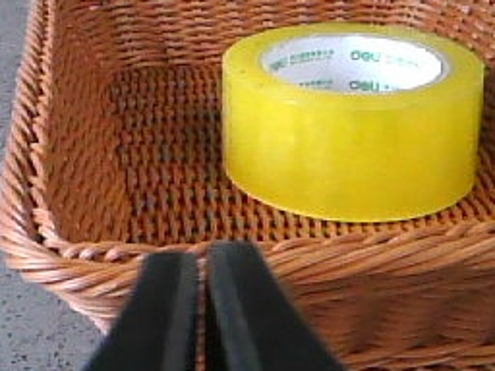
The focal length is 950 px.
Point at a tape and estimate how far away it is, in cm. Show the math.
Pixel: (347, 118)
Opposite edges: (223, 122), (478, 122)
Size in pixels = 478 − 223 = 255 px
Actual size ≈ 10.4 cm
Distance = focal length × actual size / size in pixels = 950 × 10.4 / 255 = 38.7 cm
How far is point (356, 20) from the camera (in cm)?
56.4
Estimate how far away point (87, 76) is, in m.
0.47
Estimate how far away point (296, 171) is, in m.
0.37
